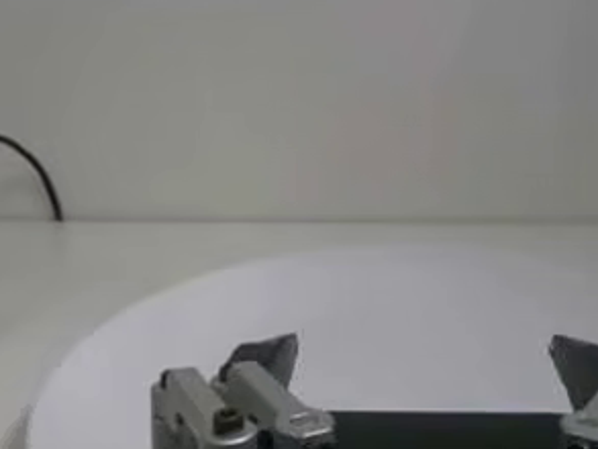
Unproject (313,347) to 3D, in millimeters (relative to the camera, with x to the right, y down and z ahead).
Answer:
(10, 71, 392)

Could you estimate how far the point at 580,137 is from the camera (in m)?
0.577

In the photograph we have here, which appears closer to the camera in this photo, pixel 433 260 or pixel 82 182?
pixel 433 260

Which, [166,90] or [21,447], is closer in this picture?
[21,447]

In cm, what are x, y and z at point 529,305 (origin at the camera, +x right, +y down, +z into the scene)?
(14.8, 5.2, 41.4)

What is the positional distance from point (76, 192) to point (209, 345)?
34.5cm

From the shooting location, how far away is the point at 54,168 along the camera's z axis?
2.219 ft

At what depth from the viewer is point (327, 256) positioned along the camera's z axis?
1.531 ft

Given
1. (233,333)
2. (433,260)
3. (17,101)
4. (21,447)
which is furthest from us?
(17,101)

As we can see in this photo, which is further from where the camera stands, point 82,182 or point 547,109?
point 82,182

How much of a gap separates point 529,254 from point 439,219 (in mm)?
110

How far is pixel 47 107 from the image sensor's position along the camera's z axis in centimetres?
65.9

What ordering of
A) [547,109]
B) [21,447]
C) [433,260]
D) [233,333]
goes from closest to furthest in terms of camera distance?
[21,447] < [233,333] < [433,260] < [547,109]

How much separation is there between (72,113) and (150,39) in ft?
0.343

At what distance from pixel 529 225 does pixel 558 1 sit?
20.4 cm

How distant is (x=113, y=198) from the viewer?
26.55 inches

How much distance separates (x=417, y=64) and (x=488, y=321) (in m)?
0.270

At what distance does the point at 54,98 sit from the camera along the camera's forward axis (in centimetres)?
65.6

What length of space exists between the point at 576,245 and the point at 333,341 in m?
0.264

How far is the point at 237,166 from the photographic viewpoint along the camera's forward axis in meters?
0.642

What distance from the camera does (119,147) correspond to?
0.658m

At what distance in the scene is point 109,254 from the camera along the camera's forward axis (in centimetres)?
58.6

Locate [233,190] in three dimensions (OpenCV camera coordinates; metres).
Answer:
(-0.059, -0.033, 0.650)
